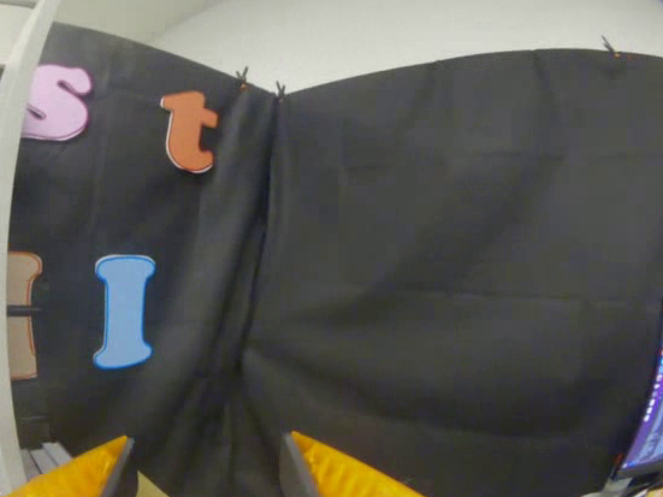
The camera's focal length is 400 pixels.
Query: Give me the depth of point x=217, y=295. Give it in centimetres.
Result: 110.4 centimetres
Query: Camera-to-point x=341, y=200 range, in centimetres?
Result: 115.7 centimetres
Query: Can you estimate how far point x=217, y=295 is from point x=367, y=207, in centimetres?
Result: 53.4 centimetres
Query: Has point x=206, y=279 got more than 70 centimetres of space between it and the camera?
Result: yes
